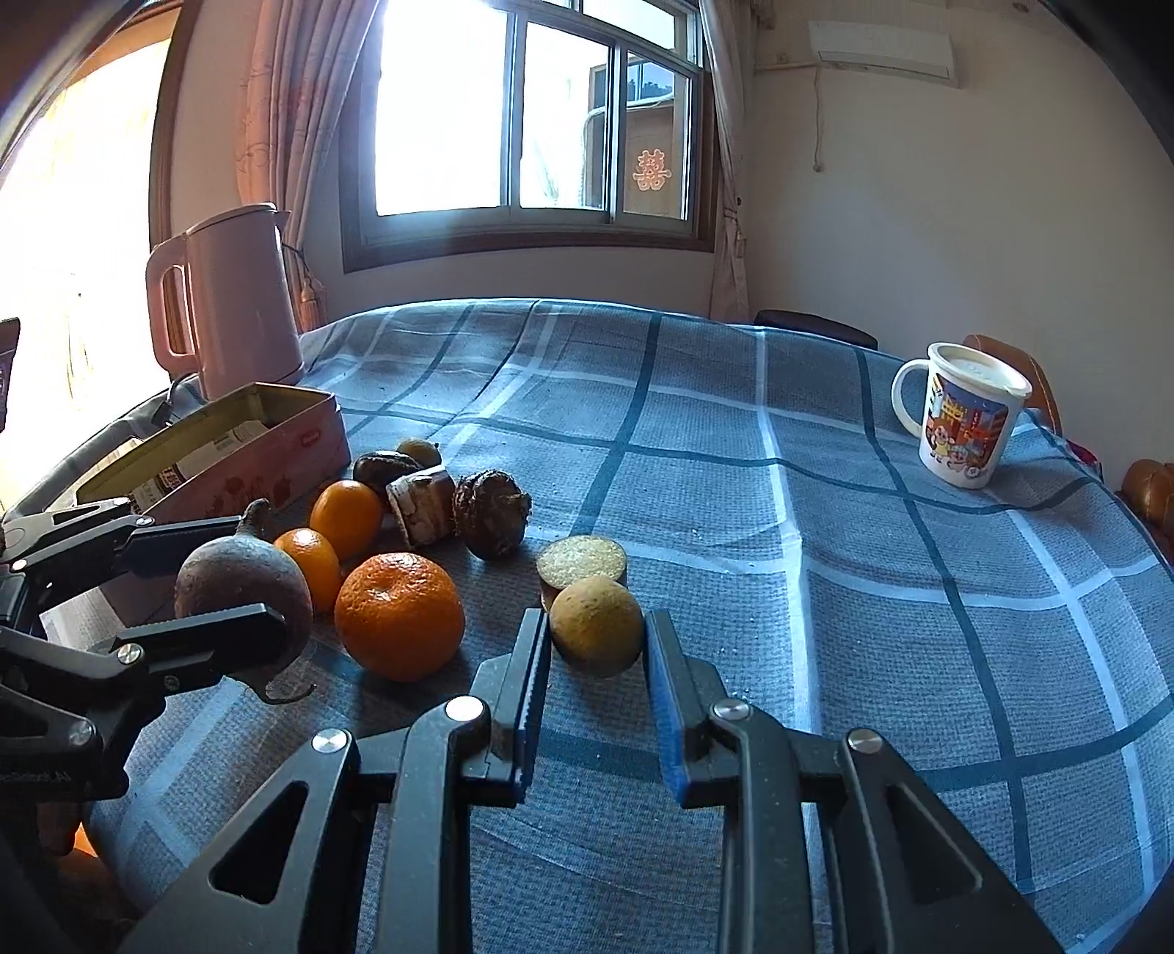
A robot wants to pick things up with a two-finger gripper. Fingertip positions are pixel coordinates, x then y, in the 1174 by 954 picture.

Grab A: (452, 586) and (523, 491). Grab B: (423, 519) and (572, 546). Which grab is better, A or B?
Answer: A

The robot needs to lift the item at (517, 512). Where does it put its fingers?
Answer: [[425, 558], [562, 514]]

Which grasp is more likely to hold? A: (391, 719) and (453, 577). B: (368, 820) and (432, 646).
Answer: A

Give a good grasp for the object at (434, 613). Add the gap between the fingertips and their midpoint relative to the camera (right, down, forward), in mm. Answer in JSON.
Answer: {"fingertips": [[325, 669], [490, 606]], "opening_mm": 69, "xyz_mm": [-67, 48, 150]}

